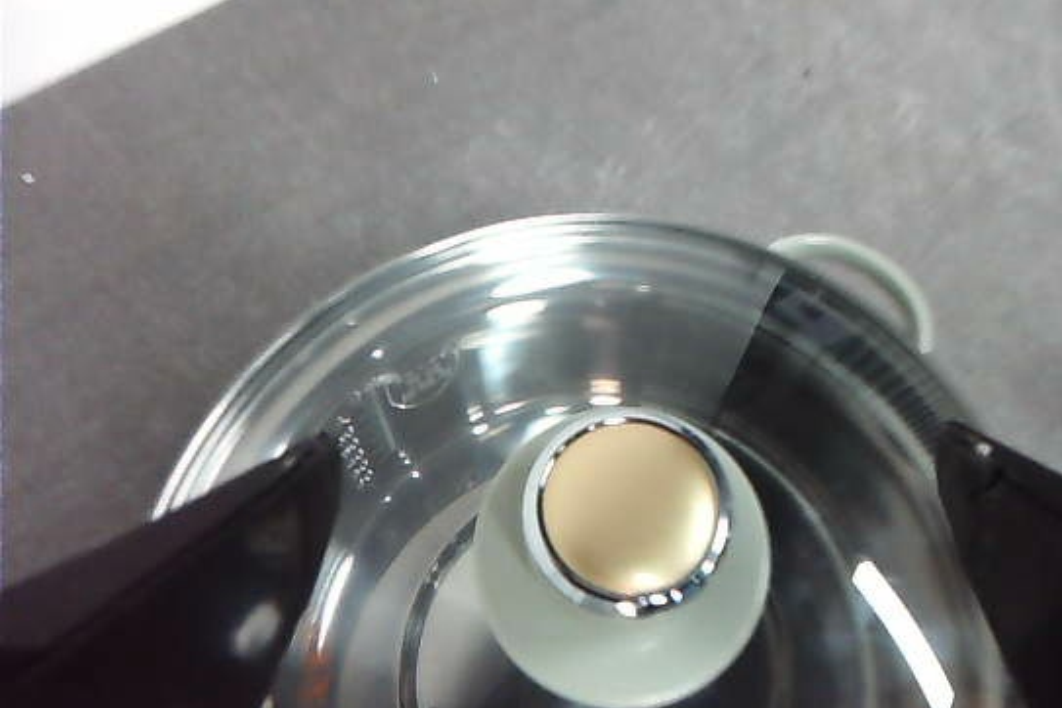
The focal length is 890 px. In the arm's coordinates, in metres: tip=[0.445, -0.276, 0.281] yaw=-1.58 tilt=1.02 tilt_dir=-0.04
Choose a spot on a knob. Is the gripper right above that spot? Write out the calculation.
Knob: at (626, 558)
Where the gripper would land: (626, 604)
Error right in the picture ≈ 0.000 m
Error up in the picture ≈ 0.009 m
Picture right, in the arm's axes = (cos(yaw), sin(yaw)) = (cos(-1.58), sin(-1.58)) = (-0.009, -1.000)
Picture up, in the arm's axes = (-sin(yaw), cos(yaw)) = (1.000, -0.009)
Move = error right * picture right + error up * picture up = 0.000 * (-0.009, -1.000) + 0.009 * (1.000, -0.009) = (0.009, 0.000) m
Target = tip + move = (0.445, -0.276) + (0.009, 0.000) = (0.454, -0.276) m
Length of the move = sqrt(0.009^2 + 0.000^2) = 0.009 m
Lined up (within 0.02 m)? 0.009 < 0.02, so yes
